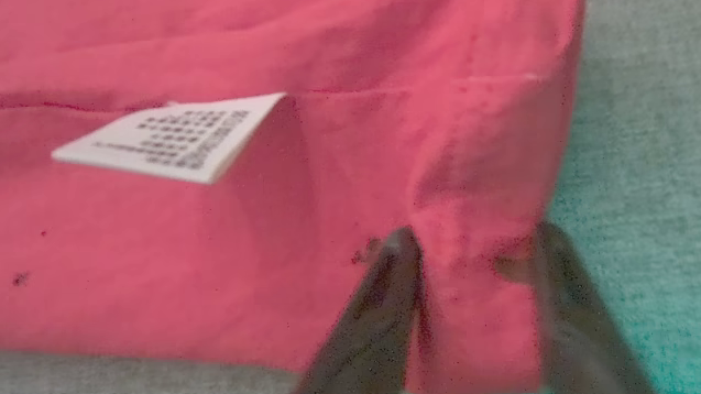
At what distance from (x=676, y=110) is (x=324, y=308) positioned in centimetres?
7.6

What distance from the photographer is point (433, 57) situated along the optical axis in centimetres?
9.7

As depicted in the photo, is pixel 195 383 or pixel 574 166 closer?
pixel 574 166

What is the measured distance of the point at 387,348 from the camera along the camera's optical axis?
0.076 meters

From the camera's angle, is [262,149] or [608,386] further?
[262,149]

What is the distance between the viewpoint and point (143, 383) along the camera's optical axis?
12.3 cm

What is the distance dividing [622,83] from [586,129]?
0.46 inches

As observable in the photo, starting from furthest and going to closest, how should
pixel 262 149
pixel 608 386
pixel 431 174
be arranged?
pixel 262 149
pixel 431 174
pixel 608 386

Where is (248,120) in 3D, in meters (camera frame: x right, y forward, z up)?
(-0.018, 0.103, 0.014)

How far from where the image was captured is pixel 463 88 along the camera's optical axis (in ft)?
0.285

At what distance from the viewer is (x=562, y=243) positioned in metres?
0.084

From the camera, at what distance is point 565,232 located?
94mm

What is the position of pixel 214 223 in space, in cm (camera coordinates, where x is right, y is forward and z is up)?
(-2.6, 11.5, -0.5)

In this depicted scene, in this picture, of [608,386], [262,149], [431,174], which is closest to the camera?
[608,386]

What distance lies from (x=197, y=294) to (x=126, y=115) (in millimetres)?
42

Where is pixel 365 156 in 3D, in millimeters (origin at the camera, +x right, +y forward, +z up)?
(3, 104, 8)

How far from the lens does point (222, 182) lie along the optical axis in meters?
0.113

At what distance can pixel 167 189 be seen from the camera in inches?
4.78

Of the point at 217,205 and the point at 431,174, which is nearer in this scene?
the point at 431,174

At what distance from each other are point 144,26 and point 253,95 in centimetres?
4.3

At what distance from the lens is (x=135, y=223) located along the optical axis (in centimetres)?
12.3

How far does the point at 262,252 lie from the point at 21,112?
0.067 meters

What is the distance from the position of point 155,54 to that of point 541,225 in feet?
0.294
